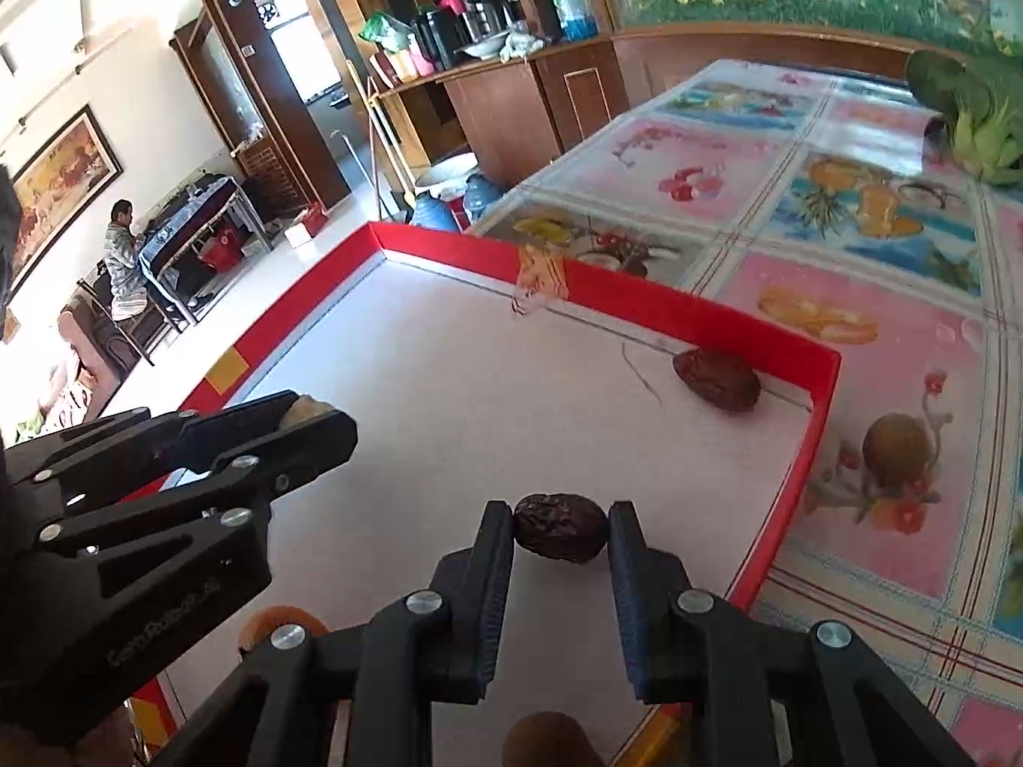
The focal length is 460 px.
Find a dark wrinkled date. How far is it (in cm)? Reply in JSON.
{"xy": [562, 528], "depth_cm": 11.5}
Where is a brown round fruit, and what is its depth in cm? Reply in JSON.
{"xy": [550, 759], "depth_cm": 8.0}
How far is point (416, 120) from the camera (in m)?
1.655
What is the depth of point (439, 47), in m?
1.180
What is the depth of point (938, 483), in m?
0.112
